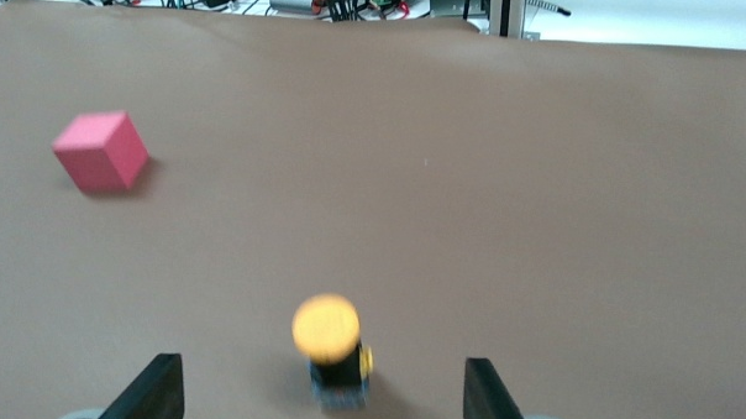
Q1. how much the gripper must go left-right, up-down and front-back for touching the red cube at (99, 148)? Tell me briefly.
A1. The fingertips need to go 246mm to the left, 89mm up and 322mm forward.

